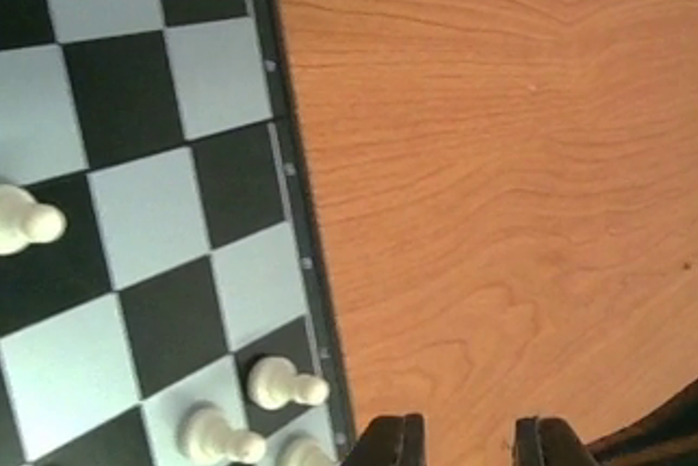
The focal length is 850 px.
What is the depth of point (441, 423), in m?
0.364
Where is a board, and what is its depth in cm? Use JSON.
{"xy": [3, 18], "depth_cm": 19.6}
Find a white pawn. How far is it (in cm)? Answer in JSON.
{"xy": [3, 222], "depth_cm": 18.6}
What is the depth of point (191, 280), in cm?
24.0
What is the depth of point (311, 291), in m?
0.279
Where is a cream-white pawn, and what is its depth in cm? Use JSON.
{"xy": [278, 384], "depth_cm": 25.5}
